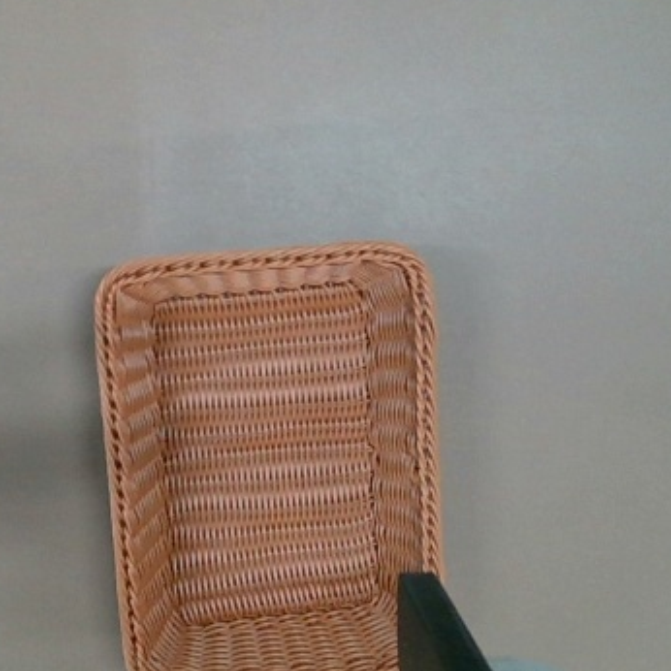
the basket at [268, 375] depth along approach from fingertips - 431 millimeters
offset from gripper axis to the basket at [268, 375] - right: 47 millimeters; down: 38 millimeters
